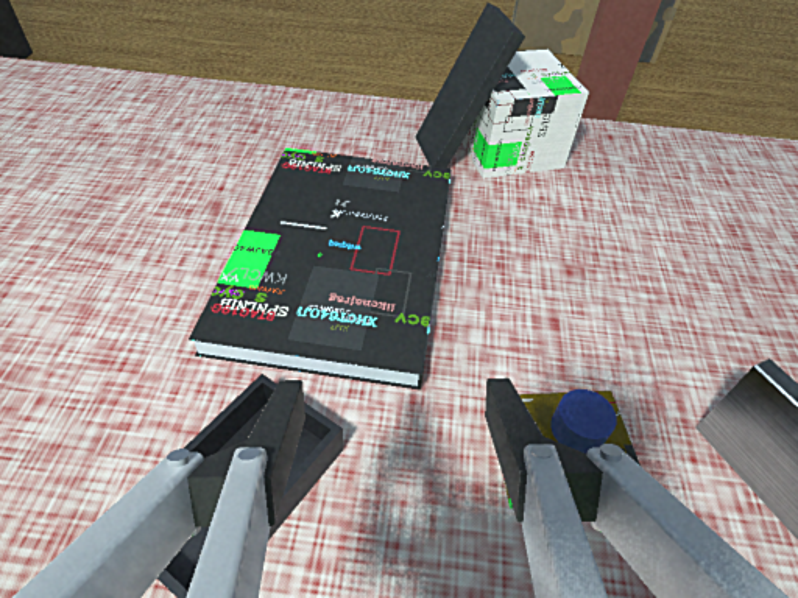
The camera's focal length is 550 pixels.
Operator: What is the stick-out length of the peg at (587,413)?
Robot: 0.7 inches.
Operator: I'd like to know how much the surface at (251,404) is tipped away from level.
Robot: 88 degrees.
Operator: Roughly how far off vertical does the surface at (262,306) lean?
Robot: 90 degrees.
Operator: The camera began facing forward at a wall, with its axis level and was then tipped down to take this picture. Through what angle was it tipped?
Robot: 48 degrees.
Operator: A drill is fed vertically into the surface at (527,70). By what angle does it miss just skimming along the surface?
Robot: 90 degrees.
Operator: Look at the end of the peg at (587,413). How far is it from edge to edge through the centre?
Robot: 1.1 inches.
